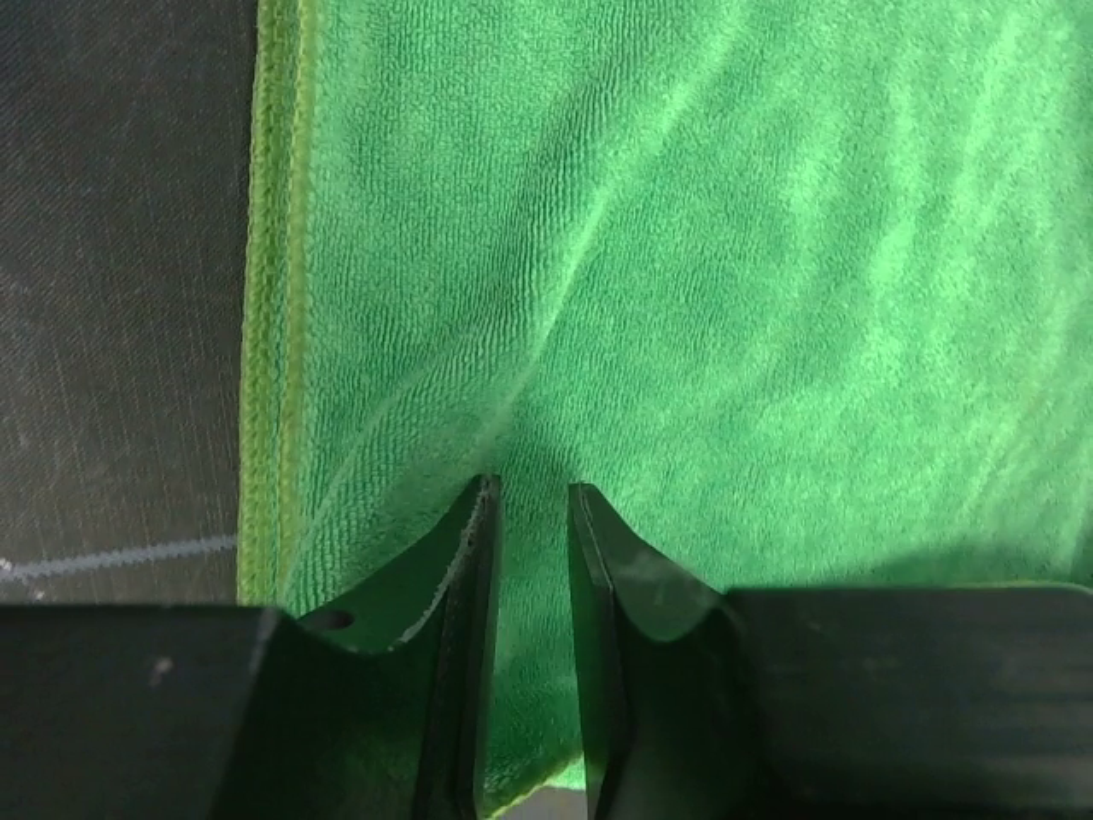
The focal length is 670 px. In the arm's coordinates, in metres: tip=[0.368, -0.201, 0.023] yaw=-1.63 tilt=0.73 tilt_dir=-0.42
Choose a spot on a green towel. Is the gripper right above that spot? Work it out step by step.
Green towel: at (730, 263)
Spot straight below the gripper: (530, 493)
Offset right in the picture ≈ 0.046 m
Offset up in the picture ≈ 0.051 m
Picture right, in the arm's axes = (cos(yaw), sin(yaw)) = (cos(-1.63), sin(-1.63)) = (-0.059, -0.998)
Picture up, in the arm's axes = (-sin(yaw), cos(yaw)) = (0.998, -0.059)
Move = offset right * picture right + offset up * picture up = 0.046 * (-0.059, -0.998) + 0.051 * (0.998, -0.059) = (0.048, -0.049) m
Target = tip + move = (0.368, -0.201) + (0.048, -0.049) = (0.416, -0.250) m
Distance to move = sqrt(0.048^2 + (-0.049)^2) = 0.069 m
Lined up (within 0.02 m)? 0.069 >= 0.02, so no
